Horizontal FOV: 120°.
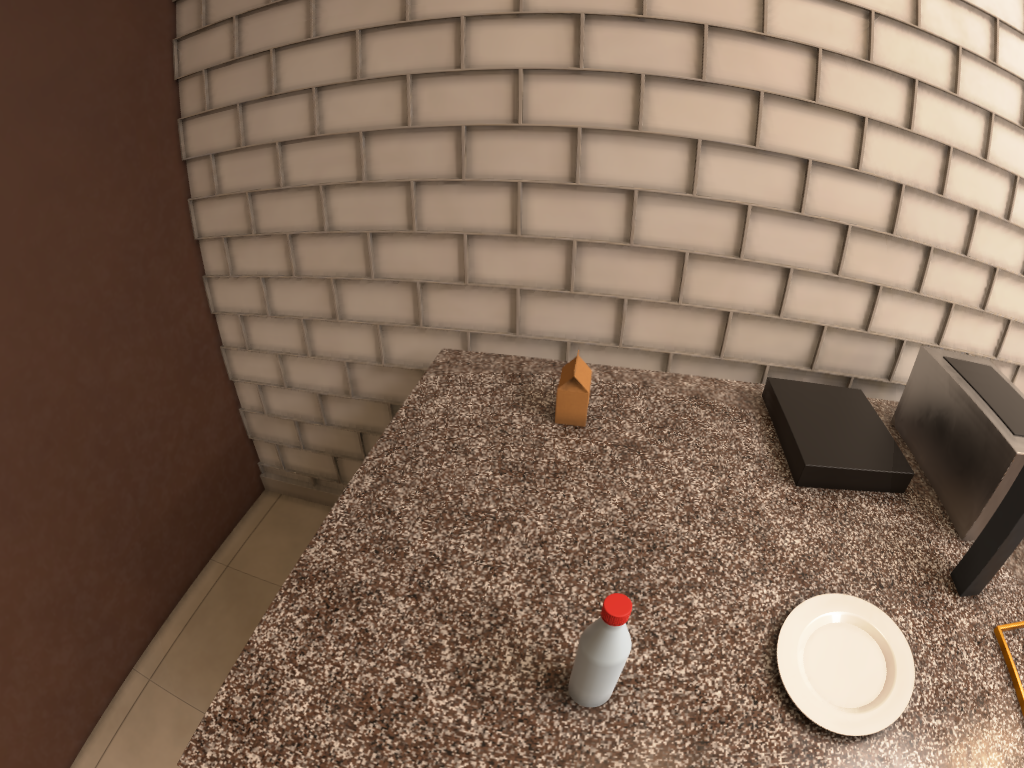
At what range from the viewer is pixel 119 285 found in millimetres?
1172

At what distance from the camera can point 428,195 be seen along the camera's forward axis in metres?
1.273

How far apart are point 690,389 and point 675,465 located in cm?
32.3

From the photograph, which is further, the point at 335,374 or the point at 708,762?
the point at 335,374

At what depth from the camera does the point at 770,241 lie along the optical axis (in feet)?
3.730

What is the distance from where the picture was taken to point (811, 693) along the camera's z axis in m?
0.497

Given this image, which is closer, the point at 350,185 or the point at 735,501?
the point at 735,501

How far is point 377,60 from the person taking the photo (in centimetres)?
109.0

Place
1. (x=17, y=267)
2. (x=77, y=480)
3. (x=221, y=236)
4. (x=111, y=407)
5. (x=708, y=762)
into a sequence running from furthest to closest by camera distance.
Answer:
(x=221, y=236)
(x=111, y=407)
(x=77, y=480)
(x=17, y=267)
(x=708, y=762)

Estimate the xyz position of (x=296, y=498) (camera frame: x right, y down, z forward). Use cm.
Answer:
(-98.8, 52.5, 205.0)

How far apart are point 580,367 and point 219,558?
1.702 m

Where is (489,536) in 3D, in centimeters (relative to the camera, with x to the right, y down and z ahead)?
(-3.8, 26.0, 80.5)

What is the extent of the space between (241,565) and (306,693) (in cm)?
145.7

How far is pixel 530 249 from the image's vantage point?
129.9 centimetres

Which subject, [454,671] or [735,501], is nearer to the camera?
[454,671]

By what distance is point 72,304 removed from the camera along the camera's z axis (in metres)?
1.001

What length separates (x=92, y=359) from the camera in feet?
3.616

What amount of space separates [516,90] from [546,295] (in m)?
0.571

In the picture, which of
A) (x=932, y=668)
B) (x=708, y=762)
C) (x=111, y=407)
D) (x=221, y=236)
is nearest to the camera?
(x=708, y=762)

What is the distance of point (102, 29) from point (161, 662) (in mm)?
2114

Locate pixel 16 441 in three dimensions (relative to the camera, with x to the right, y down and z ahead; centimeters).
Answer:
(-135.1, 15.7, 83.4)

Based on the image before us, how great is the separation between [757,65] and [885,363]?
0.958 meters

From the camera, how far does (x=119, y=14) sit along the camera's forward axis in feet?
2.739
